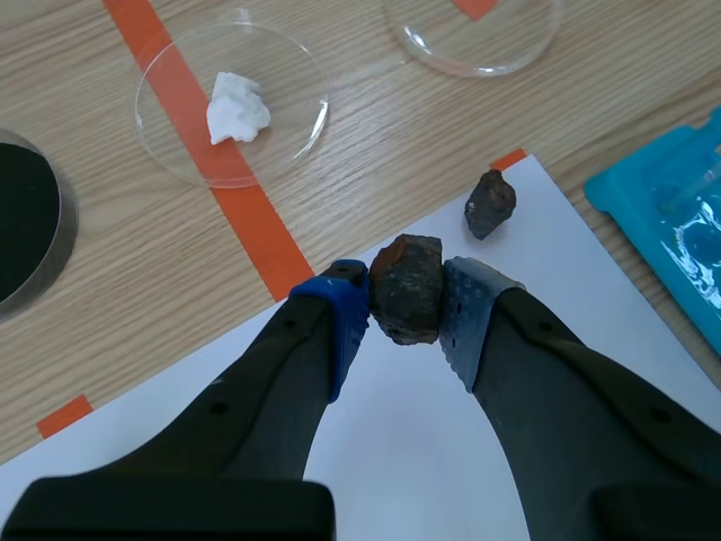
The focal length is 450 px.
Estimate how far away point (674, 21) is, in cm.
23.5
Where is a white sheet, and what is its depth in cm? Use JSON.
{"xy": [407, 451], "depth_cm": 17.2}
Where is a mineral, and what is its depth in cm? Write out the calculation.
Location: (407, 289)
Opposite edges: (370, 289), (442, 289)
Size in pixels = 442 − 370 = 72 px
True size ≈ 2.0 cm
Depth = focal length × true size ÷ size in pixels = 450 × 2.0 ÷ 72 = 12.5 cm
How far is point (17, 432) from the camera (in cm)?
16.8
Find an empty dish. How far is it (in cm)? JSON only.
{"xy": [501, 50], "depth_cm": 22.4}
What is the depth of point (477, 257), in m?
0.19
